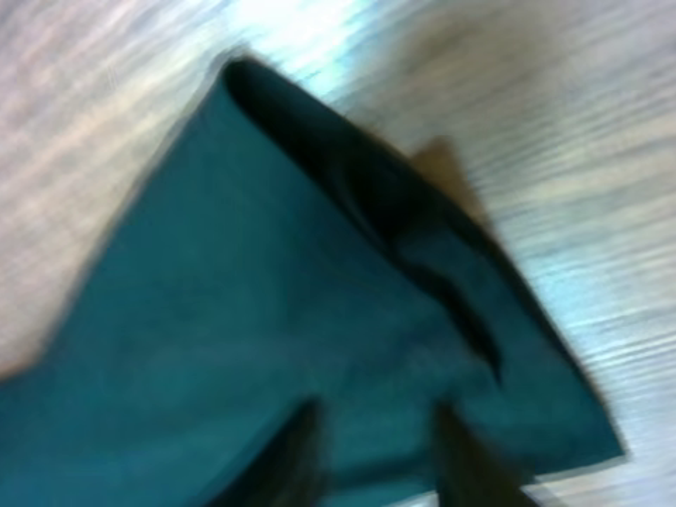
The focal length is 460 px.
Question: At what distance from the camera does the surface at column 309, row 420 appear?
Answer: Somewhere near 8.7 cm.

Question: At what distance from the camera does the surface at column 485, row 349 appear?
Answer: Somewhere near 18.1 cm.

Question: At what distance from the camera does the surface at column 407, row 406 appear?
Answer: Somewhere near 20.3 cm.

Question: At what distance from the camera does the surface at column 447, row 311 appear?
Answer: Somewhere near 17.4 cm.

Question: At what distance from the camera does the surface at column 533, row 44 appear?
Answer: Somewhere near 12.7 cm.

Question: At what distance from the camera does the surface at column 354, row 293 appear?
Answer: Somewhere near 17.8 cm.

